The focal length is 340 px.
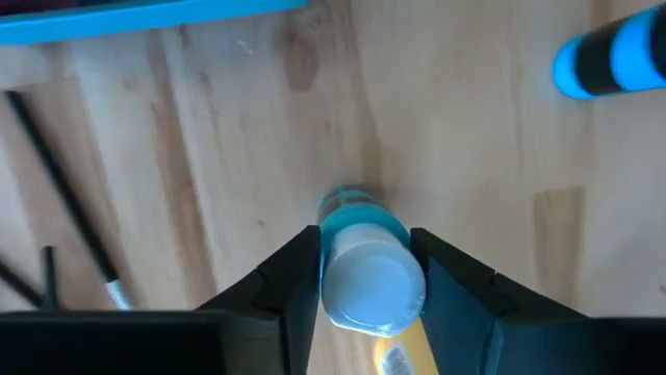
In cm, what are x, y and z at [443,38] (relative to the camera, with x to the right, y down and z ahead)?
(5.5, -7.7, 16.9)

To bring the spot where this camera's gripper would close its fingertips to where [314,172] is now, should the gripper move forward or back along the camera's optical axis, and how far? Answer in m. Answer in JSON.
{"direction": "forward", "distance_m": 0.067}

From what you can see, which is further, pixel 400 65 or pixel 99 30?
pixel 400 65

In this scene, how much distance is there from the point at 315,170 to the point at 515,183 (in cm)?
10.9

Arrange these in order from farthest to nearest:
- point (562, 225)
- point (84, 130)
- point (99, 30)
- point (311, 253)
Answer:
point (562, 225) → point (84, 130) → point (99, 30) → point (311, 253)

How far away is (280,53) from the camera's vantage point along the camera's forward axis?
0.166 meters

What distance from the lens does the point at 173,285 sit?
0.181 metres

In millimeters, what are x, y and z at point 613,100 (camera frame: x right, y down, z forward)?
(150, -48, 179)

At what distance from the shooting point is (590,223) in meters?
0.190

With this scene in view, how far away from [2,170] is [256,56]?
13.9cm

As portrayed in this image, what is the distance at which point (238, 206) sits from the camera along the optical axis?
0.579 feet

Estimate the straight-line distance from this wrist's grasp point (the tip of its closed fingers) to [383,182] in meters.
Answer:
0.075

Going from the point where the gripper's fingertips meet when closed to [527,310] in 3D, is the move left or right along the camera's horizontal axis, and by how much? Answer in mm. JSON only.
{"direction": "right", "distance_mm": 23}

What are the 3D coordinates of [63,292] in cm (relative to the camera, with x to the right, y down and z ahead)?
(-14.5, 5.4, 17.8)

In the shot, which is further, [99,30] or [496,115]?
[496,115]

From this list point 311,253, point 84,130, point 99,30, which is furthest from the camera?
point 84,130

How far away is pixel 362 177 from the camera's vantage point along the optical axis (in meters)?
0.178

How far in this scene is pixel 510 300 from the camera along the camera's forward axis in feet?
0.204

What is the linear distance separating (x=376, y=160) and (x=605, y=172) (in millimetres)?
129

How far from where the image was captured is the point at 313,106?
0.171 m

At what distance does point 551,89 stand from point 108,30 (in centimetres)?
21.4

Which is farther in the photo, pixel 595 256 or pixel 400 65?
pixel 595 256

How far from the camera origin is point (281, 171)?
17.5 centimetres

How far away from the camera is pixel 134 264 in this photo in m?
0.178

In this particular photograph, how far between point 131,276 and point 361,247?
5.96 inches

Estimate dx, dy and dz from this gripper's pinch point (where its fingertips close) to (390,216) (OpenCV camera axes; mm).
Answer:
(8, -11, 0)

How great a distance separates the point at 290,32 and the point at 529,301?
15.3 centimetres
